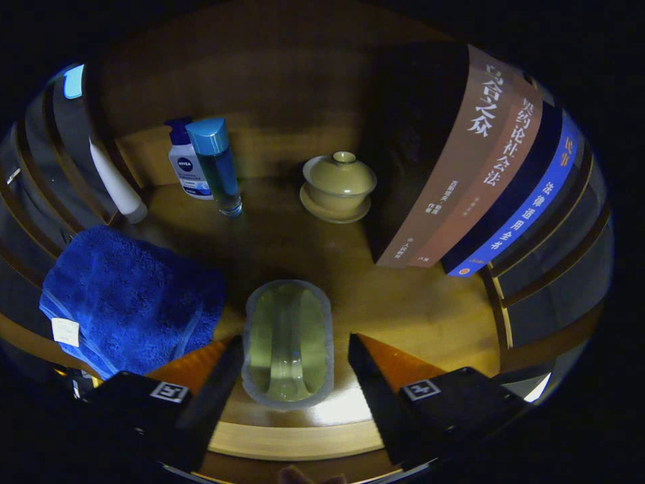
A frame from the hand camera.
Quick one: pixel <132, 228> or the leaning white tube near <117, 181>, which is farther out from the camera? pixel <132, 228>
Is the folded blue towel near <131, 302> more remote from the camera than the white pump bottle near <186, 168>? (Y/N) N
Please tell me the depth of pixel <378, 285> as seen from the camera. 0.231 m
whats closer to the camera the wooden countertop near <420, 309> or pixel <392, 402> pixel <392, 402>
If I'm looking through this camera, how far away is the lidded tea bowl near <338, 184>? 0.225 m
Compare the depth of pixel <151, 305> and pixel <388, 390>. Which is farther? pixel <151, 305>
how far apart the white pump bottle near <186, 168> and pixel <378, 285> 0.280 m
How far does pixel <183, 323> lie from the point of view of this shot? 0.133 m
